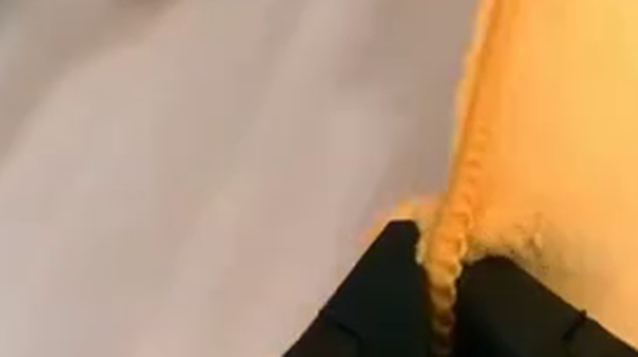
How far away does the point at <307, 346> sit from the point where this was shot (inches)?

2.7 in

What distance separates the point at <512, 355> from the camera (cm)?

6.7 cm

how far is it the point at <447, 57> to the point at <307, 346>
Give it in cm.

50.4 cm

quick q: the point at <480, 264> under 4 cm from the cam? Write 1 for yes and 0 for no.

0

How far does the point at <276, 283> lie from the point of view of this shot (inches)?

19.0 in

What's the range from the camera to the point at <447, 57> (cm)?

55.3 cm

